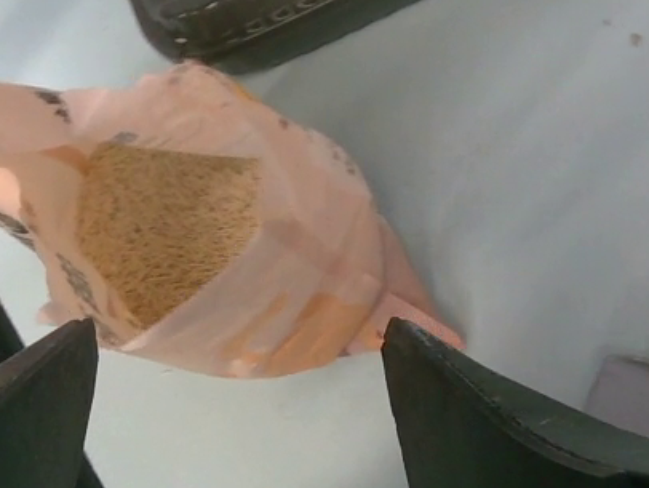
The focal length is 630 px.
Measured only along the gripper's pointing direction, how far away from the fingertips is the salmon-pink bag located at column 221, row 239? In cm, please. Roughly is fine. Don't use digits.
Fourteen centimetres
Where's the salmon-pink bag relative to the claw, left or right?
Left
